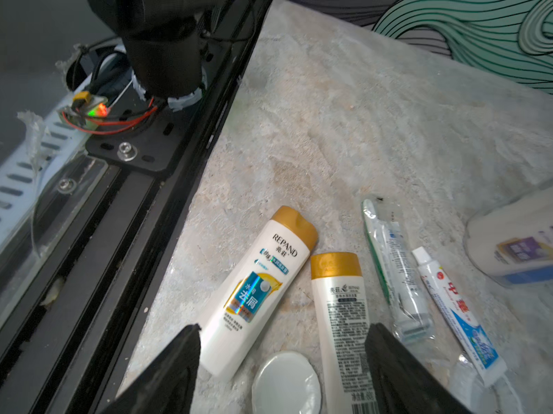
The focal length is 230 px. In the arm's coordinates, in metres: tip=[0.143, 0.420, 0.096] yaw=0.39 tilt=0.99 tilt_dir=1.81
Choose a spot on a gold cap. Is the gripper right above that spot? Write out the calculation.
Gold cap: at (285, 216)
Where the gripper would land: (254, 339)
Gap right in the image ≈ 0.020 m
Gap up in the image ≈ 0.088 m
Image right, in the arm's axes = (cos(yaw), sin(yaw)) = (cos(0.39), sin(0.39)) = (0.925, 0.380)
Image up, in the arm's axes = (-sin(yaw), cos(yaw)) = (-0.380, 0.925)
Move = gap right · image right + gap up · image up = 0.020 · (0.925, 0.380) + 0.088 · (-0.380, 0.925) = (-0.015, 0.089) m
New position = tip + move = (0.143, 0.420) + (-0.015, 0.089) = (0.128, 0.509) m
Length of the move = √((-0.015)² + 0.089²) = 0.090 m
Lined up (within 0.02 m)? 0.090 ≥ 0.02, so no
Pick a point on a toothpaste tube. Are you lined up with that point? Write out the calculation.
Toothpaste tube: at (490, 364)
Where the gripper would land: (254, 339)
Gap right in the image ≈ 0.194 m
Gap up in the image ≈ -0.015 m
Image right, in the arm's axes = (cos(yaw), sin(yaw)) = (cos(0.39), sin(0.39)) = (0.925, 0.380)
Image up, in the arm's axes = (-sin(yaw), cos(yaw)) = (-0.380, 0.925)
Move = gap right · image right + gap up · image up = 0.194 · (0.925, 0.380) + (-0.015) · (-0.380, 0.925) = (0.185, 0.060) m
New position = tip + move = (0.143, 0.420) + (0.185, 0.060) = (0.328, 0.480) m
Length of the move = √(0.185² + 0.060²) = 0.194 m
Lined up (within 0.02 m)? 0.194 ≥ 0.02, so no
